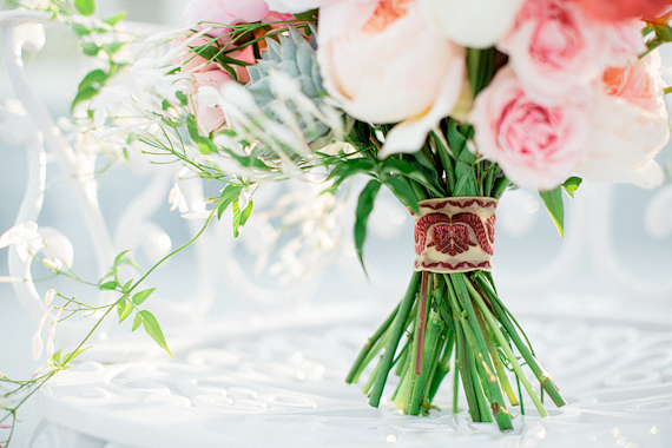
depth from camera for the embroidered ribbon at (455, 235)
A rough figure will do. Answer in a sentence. The camera's distance to the embroidered ribbon at (455, 235) comes out to 19 in.
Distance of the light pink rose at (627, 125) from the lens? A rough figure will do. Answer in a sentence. From the viewpoint of this photo, the light pink rose at (627, 125) is 15 in away.
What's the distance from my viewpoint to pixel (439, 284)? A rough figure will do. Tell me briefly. The camera's distance to pixel (439, 284) comes out to 19 in.
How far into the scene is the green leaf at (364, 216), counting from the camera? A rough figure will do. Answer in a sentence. The distance from the camera to the green leaf at (364, 216) is 16 in.
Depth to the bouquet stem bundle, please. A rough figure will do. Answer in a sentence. The camera is separated from the bouquet stem bundle by 19 in.
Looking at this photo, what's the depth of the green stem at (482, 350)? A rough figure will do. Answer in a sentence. In this image, the depth of the green stem at (482, 350) is roughly 18 in.
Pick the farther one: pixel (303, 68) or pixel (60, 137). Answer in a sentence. Depth comparison of pixel (303, 68) and pixel (60, 137): the farther is pixel (60, 137).
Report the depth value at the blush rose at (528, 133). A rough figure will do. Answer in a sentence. The z-distance from the camera to the blush rose at (528, 133) is 14 in.
